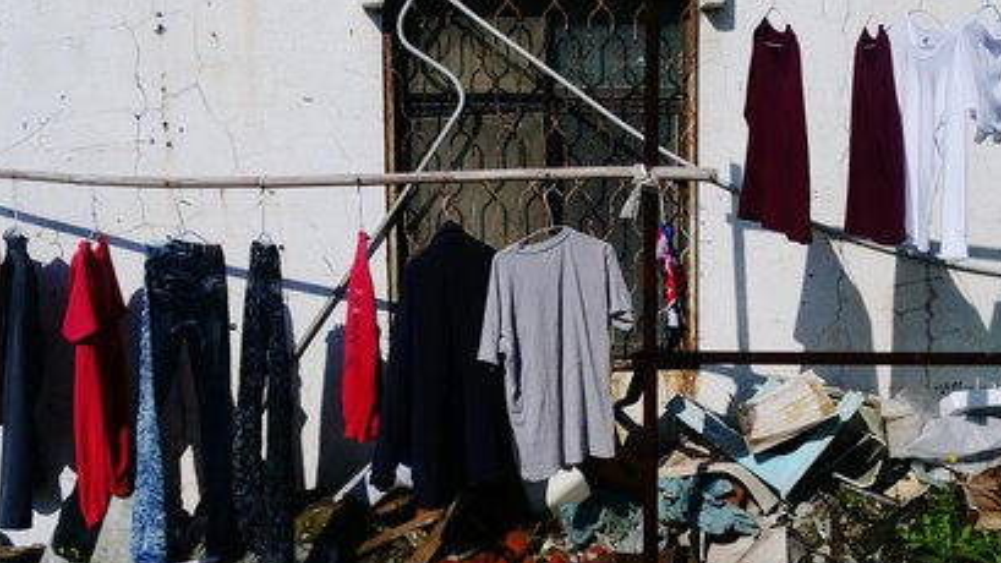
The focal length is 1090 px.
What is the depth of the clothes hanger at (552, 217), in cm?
541.8
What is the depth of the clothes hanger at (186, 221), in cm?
520.3
